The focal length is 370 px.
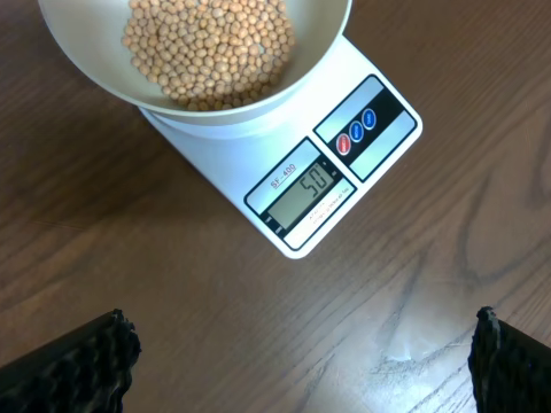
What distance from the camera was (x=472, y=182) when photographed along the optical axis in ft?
0.971

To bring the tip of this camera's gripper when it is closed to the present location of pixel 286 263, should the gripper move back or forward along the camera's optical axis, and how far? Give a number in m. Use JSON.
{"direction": "forward", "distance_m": 0.190}

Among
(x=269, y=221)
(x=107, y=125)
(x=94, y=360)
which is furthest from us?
(x=107, y=125)

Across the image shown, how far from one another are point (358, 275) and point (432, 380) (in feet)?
0.321

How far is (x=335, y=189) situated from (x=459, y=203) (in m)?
0.108

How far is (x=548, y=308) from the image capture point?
0.932ft

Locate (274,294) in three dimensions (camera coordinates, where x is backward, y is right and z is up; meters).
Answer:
(-0.281, 0.000, -0.066)

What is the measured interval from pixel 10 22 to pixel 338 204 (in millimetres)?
290

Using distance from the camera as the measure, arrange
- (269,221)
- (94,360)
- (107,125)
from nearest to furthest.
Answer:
(94,360) < (269,221) < (107,125)

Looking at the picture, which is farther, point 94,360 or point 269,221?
point 269,221

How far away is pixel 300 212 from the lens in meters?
0.273

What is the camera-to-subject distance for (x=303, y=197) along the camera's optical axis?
27.3 cm

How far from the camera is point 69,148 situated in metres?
0.293

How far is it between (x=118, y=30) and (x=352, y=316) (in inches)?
10.20

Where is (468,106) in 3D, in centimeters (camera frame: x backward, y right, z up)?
(-30.4, 16.5, 8.6)

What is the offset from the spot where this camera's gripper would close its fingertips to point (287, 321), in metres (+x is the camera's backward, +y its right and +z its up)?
(-0.184, 0.002, -0.052)

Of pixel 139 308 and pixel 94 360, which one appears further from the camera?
pixel 139 308

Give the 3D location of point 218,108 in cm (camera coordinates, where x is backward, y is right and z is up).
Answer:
(-25.3, -3.7, 6.5)

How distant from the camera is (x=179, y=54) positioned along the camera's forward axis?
10.00 inches

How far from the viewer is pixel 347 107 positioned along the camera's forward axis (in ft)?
0.916

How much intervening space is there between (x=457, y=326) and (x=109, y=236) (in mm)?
274

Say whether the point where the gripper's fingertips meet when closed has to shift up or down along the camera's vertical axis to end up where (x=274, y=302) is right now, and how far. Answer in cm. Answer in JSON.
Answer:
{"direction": "down", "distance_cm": 3.8}

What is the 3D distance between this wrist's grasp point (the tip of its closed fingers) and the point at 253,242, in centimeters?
19.3

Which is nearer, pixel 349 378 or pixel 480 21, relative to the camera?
pixel 349 378

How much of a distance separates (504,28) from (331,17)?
0.665 ft

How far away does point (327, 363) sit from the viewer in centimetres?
27.6

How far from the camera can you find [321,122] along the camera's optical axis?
27.7cm
